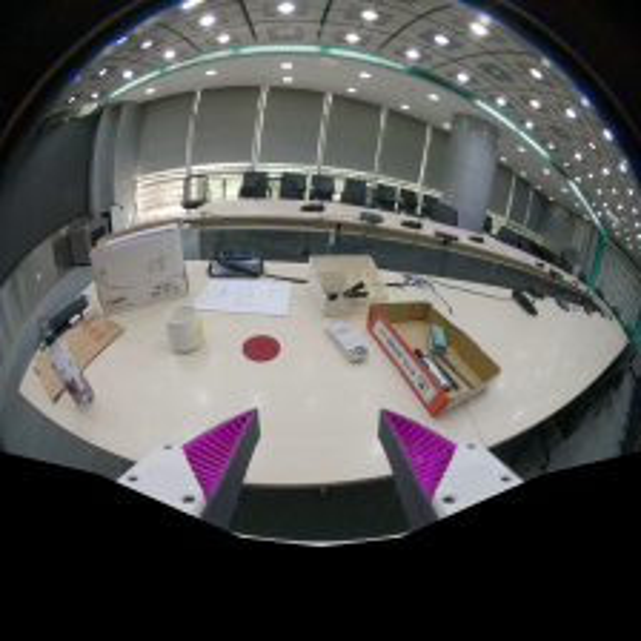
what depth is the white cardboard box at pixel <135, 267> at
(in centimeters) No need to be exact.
It's roughly 57 cm from the lens.
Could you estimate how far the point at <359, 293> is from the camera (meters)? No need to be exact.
It's roughly 0.68 m from the lens.
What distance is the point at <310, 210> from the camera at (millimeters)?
About 2037 mm from the camera.
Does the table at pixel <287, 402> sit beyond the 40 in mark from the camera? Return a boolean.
false
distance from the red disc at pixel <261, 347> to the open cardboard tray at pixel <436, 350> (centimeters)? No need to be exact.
Best guess: 45 cm.
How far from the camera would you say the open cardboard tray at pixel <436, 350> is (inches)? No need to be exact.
The depth is 24 in.
